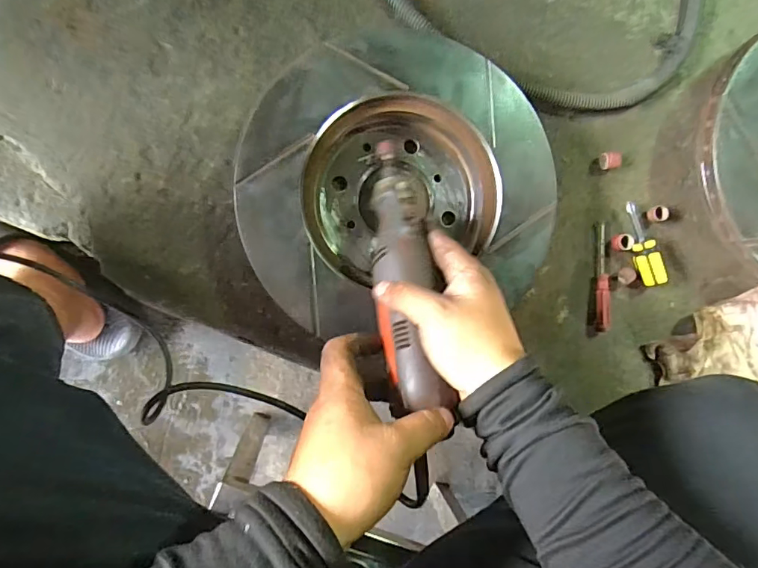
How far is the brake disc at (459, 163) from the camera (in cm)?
39.8
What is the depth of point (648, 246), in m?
0.438
